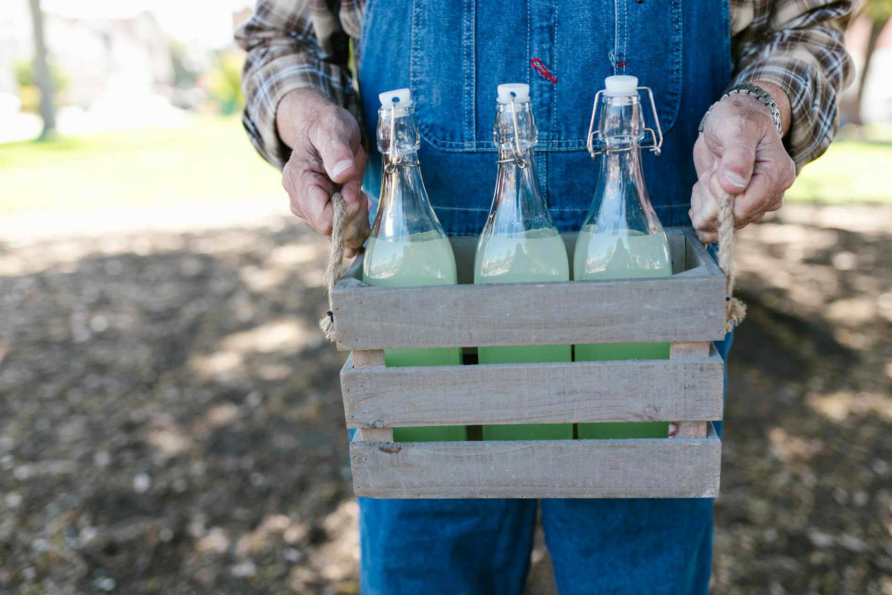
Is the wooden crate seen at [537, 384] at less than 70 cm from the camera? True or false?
False
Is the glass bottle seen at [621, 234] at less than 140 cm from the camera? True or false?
True
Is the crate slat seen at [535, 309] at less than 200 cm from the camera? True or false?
True
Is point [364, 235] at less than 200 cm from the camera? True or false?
True
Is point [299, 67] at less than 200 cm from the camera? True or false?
True
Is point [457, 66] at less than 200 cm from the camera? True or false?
True
